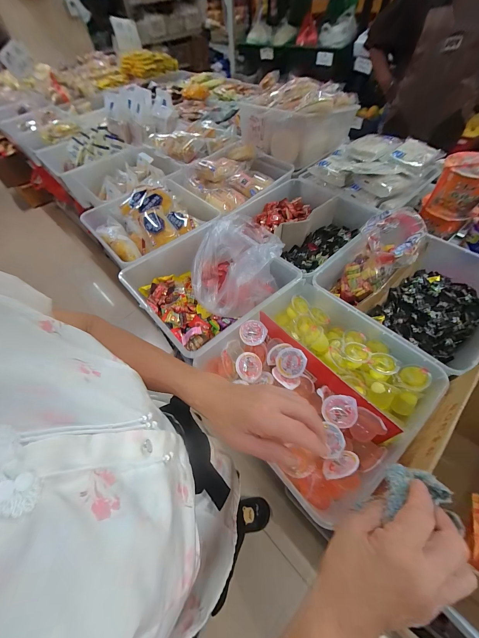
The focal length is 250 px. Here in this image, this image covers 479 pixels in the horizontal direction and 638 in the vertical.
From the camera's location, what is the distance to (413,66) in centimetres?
89.2

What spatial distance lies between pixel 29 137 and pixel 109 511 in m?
1.52

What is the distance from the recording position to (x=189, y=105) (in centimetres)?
114.5

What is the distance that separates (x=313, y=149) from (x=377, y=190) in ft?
1.15

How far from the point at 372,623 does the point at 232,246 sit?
0.59 meters

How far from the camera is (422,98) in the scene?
37.98 inches

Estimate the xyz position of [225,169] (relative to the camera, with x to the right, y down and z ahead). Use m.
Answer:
(-0.046, -0.483, 0.801)

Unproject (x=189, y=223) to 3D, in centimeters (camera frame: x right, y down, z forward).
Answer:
(-13.2, -25.4, 65.8)

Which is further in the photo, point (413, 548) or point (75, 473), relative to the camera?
point (413, 548)

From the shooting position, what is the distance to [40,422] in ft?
0.60

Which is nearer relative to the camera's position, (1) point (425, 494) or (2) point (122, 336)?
(1) point (425, 494)

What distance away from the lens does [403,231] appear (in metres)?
0.54

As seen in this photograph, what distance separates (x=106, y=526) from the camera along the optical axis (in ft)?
0.56

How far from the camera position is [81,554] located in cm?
15.1

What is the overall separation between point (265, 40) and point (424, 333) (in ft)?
7.36

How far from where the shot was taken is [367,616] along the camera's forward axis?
0.20 meters

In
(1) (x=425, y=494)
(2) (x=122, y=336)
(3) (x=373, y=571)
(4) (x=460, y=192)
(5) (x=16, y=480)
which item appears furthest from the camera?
(4) (x=460, y=192)

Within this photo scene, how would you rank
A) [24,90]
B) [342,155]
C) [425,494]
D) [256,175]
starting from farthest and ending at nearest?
[24,90]
[256,175]
[342,155]
[425,494]

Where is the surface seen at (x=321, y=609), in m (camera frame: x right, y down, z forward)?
(0.068, 0.239, 0.203)

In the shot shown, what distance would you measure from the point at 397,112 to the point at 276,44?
3.808 feet

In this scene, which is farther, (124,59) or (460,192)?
(124,59)

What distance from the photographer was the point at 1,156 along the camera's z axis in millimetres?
1894

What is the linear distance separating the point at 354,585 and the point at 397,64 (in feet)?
7.12
